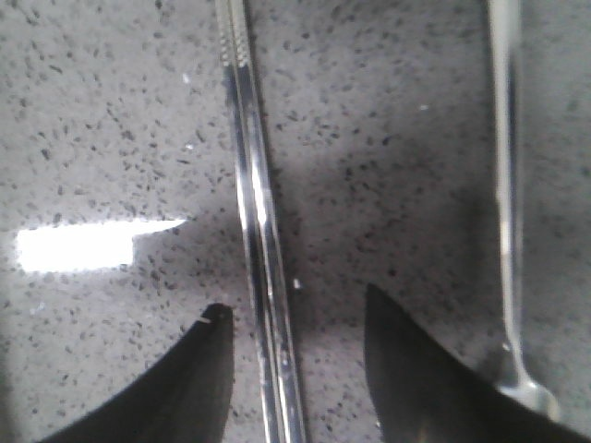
- Starting from the current fingertip position, how should the arm move in the gripper frame to reach the slim shiny metal handle at 280,388? Measure in m. Leave out the unit. Use signs: + is left and up and forward.
= 0.007, -0.036, 0.022
- Tell me the up/down offset of the spoon at 515,383 relative to the end effector's line of sight in the wrist image. Measure in m. Leave out the unit. Count up as positive.
= -0.037
- For alignment with the spoon at 515,383, is a left correction of the hand required? Return a boolean.
= false
